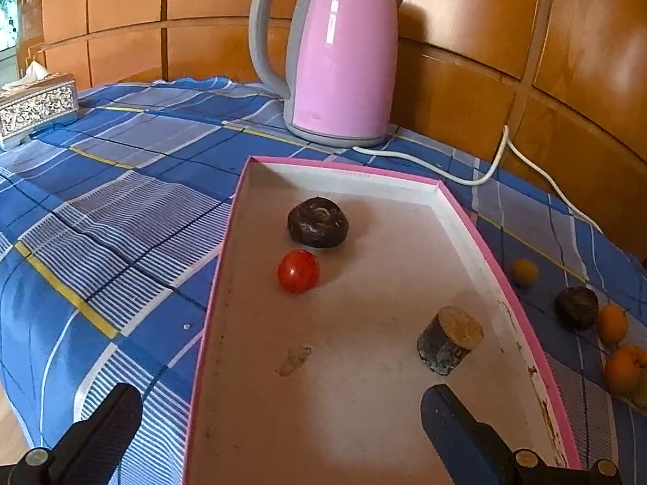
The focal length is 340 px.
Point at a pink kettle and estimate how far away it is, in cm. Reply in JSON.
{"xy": [340, 54], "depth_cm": 31.6}
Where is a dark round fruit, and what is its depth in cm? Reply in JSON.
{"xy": [317, 222], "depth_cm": 22.8}
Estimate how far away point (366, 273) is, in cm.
22.8
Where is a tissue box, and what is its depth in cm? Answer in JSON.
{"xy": [32, 109], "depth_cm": 40.2}
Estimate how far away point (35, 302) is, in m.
0.193
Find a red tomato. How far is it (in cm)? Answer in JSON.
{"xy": [298, 271], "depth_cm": 19.8}
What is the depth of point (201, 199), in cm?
28.7
